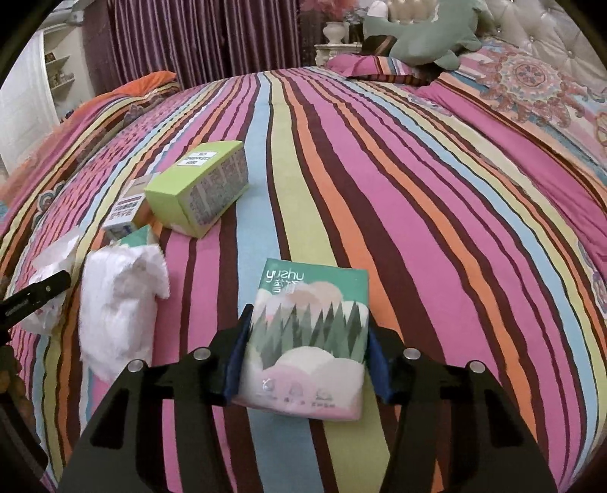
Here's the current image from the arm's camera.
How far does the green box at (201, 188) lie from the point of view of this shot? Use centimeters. About 16.2 cm from the camera.
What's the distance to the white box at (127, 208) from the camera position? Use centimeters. About 17.3 cm from the camera.
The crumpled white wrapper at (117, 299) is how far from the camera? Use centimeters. Estimated at 9.6 cm.
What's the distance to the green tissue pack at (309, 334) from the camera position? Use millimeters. 94 mm from the camera.
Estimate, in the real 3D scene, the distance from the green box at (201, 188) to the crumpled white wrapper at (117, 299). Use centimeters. Around 10.3 cm.
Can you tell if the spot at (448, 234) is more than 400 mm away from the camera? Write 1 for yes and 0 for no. 0
